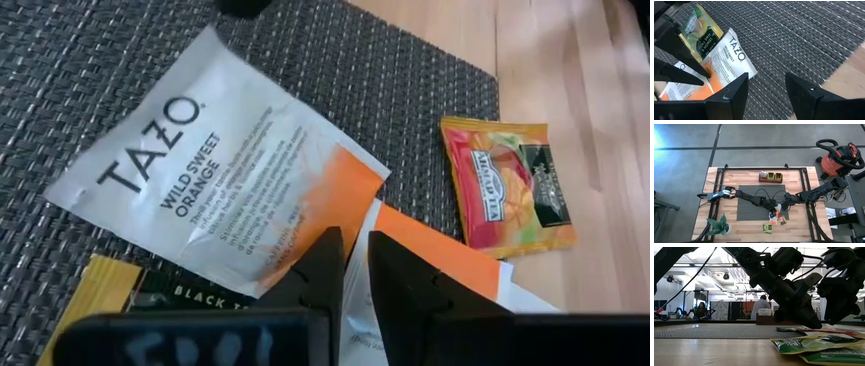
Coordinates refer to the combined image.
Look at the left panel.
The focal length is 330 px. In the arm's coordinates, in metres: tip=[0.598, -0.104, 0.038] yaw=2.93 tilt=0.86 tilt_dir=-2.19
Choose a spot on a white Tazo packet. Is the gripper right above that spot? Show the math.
White Tazo packet: pixel (220, 167)
Spot straight below the gripper: (352, 246)
Gap right in the image ≈ -0.047 m
Gap up in the image ≈ 0.021 m
Image right, in the arm's axes = (cos(yaw), sin(yaw)) = (cos(2.93), sin(2.93)) = (-0.978, 0.210)
Image up, in the arm's axes = (-sin(yaw), cos(yaw)) = (-0.210, -0.978)
Move = gap right × image right + gap up × image up = -0.047 × (-0.978, 0.210) + 0.021 × (-0.210, -0.978) = (0.042, -0.030) m
Target = tip + move = (0.598, -0.104) + (0.042, -0.030) = (0.640, -0.134) m
Distance to move = √(0.042² + (-0.030)²) = 0.052 m
Lined up (within 0.02 m)? 0.052 ≥ 0.02, so no
